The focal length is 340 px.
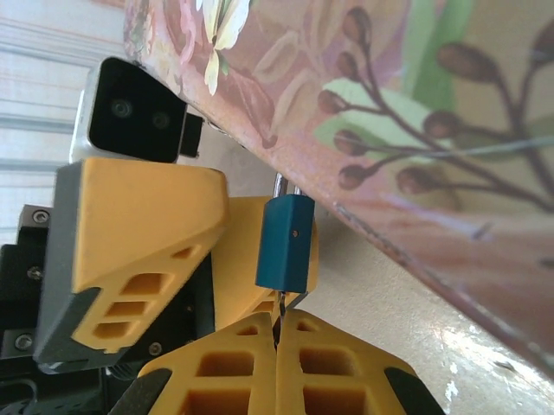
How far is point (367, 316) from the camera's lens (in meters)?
0.148

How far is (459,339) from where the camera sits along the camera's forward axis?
0.113 m

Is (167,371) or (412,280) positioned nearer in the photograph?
(167,371)

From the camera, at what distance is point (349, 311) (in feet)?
0.516

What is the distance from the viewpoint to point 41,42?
543 mm

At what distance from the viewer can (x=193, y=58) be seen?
82mm

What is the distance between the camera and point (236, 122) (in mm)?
63

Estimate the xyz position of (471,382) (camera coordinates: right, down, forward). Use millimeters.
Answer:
(64, 58, 110)

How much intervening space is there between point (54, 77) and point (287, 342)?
2.163 feet

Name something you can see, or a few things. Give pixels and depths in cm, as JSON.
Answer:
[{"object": "key", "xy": [279, 304], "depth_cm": 9.3}]

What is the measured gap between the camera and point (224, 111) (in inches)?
2.66

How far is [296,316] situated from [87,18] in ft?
2.197

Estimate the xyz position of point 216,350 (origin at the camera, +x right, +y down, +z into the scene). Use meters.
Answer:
(-0.012, 0.031, 0.072)

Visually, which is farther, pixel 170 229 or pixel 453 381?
pixel 453 381

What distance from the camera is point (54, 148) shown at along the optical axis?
0.586 meters

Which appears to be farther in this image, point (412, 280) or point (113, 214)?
point (412, 280)

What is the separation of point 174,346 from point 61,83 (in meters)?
0.596

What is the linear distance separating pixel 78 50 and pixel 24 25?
7.5cm
